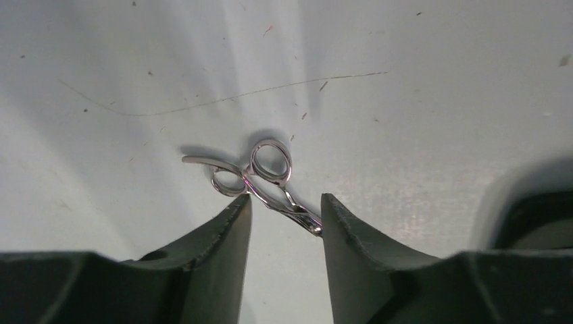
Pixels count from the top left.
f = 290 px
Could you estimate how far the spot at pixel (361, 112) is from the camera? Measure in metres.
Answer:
about 0.155 metres
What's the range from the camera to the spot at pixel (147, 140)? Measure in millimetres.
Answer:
about 173 millimetres
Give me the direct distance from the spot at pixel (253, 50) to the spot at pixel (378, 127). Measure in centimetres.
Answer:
about 7.8 centimetres
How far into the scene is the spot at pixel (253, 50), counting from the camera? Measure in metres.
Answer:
about 0.138 metres
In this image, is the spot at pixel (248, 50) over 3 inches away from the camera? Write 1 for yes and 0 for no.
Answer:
1
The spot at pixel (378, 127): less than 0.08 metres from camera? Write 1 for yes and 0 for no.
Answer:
0
